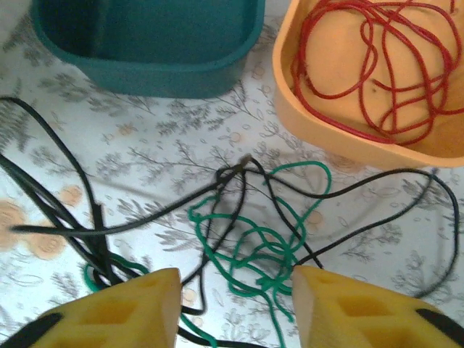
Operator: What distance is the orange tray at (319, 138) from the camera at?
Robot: About 215 mm.
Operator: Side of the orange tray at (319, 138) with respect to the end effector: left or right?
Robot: Right.
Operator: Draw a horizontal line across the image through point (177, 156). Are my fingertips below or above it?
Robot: Below.
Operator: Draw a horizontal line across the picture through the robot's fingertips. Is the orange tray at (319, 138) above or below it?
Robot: Above.
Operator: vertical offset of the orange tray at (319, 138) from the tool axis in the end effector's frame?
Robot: Up: 5 mm.
